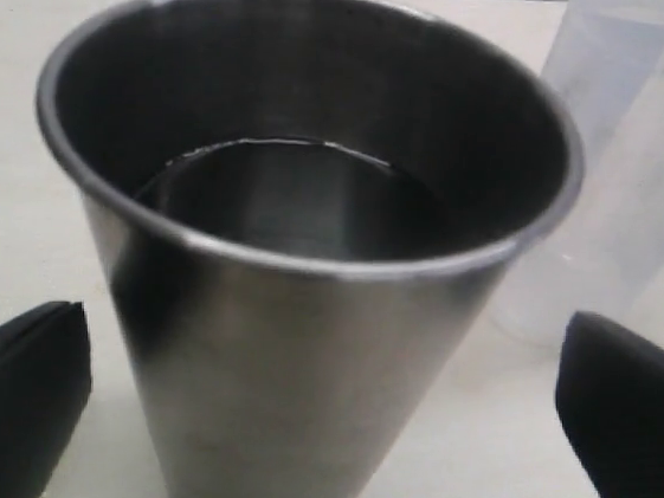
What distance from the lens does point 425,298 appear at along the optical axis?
76 millimetres

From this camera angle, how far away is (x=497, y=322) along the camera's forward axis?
0.254m

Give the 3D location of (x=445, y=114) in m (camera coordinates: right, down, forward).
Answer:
(0.026, -0.031, 0.133)

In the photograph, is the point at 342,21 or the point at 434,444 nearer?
the point at 342,21

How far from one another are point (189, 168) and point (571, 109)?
12.8 cm

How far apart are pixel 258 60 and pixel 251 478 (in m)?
0.092

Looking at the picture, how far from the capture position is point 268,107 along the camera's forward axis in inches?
5.74

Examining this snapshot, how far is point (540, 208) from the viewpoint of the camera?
92mm

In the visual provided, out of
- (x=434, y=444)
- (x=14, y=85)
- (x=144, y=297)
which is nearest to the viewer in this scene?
(x=144, y=297)

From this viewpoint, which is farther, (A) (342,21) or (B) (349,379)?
(A) (342,21)

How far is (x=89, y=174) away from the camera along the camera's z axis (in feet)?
0.240

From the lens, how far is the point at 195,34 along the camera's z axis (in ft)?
0.410

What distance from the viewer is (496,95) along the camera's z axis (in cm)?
12.0

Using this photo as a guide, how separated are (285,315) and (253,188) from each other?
0.077 meters

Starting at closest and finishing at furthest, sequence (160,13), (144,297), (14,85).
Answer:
(144,297)
(160,13)
(14,85)

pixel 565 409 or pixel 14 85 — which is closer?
pixel 565 409

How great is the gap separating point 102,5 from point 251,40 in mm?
361

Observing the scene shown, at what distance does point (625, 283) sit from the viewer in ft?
0.733

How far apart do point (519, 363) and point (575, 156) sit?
16.0 cm

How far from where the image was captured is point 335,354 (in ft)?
0.274

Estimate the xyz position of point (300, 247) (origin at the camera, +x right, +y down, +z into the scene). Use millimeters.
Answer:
(-8, 0, 144)

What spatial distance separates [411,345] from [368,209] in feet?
0.210

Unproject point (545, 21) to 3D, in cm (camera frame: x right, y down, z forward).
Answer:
(19.4, -20.7, 52.5)
